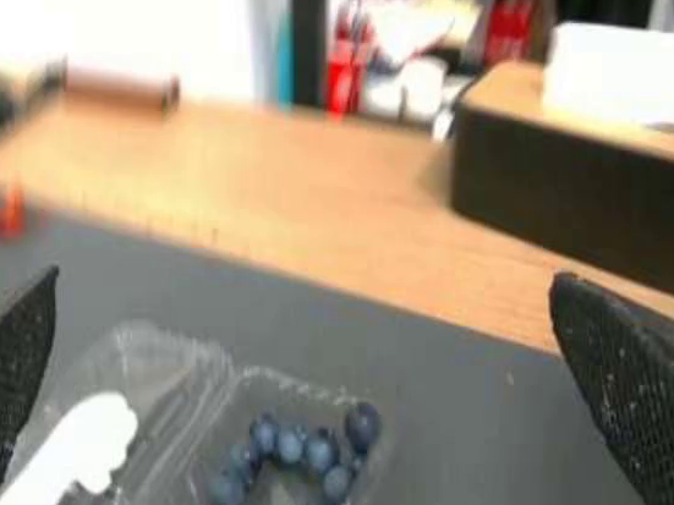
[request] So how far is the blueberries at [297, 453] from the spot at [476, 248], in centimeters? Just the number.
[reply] 23.7
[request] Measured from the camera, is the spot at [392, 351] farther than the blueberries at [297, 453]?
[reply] yes
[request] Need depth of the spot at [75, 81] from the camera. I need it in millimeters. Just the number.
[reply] 722
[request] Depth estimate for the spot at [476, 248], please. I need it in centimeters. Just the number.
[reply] 51.3
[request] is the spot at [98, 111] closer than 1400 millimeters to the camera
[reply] yes
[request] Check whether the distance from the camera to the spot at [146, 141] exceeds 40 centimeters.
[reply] yes
